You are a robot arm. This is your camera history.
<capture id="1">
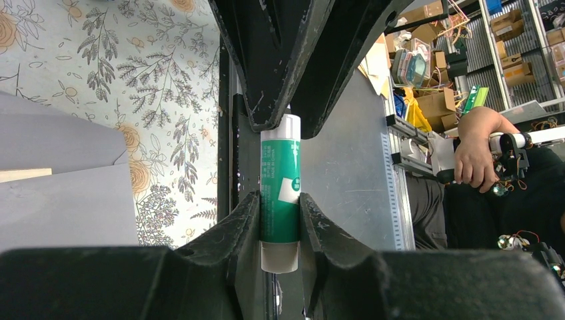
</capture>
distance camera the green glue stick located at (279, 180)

13.1 centimeters.

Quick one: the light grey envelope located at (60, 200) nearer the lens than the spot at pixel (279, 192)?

Nope.

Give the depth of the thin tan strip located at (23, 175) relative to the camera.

24.0 centimeters.

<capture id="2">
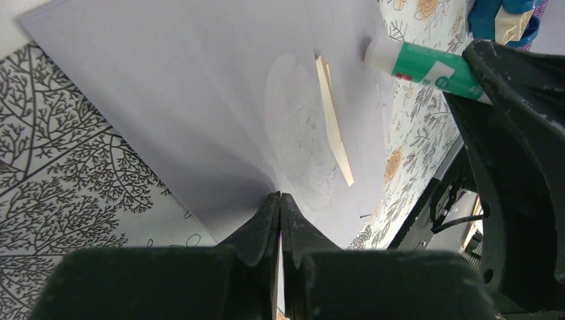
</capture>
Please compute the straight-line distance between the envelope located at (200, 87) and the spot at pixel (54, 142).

4.7 centimeters.

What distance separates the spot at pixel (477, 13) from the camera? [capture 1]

348.6 centimeters.

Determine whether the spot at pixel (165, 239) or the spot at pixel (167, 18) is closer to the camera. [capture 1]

The spot at pixel (165, 239).

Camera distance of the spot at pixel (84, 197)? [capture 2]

8.9 centimeters.

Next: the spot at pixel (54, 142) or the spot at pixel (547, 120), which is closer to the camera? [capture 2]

The spot at pixel (54, 142).

